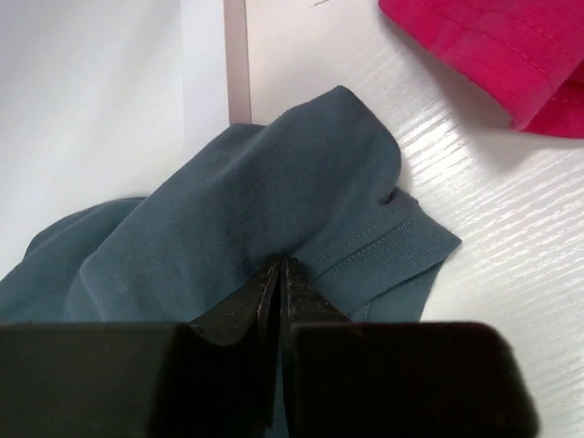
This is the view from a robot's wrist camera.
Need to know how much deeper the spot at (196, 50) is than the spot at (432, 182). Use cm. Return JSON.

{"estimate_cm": 3.2}

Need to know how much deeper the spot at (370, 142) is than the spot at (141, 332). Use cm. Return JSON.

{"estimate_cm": 10.5}

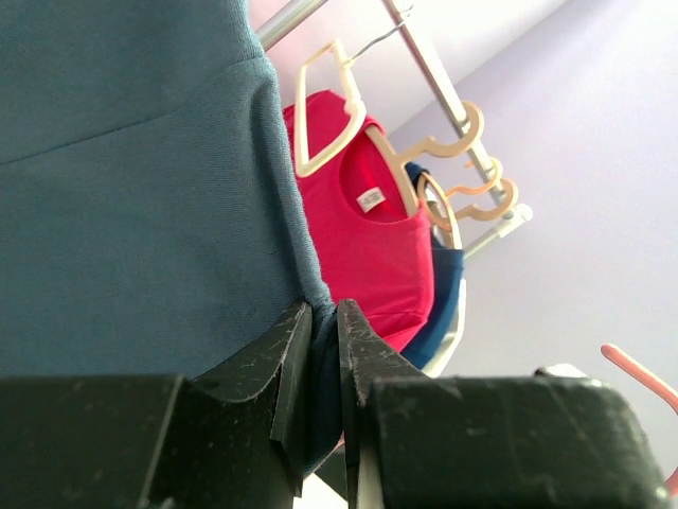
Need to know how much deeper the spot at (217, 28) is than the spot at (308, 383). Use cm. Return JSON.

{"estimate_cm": 2.5}

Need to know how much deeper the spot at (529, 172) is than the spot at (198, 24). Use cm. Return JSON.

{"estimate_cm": 58.1}

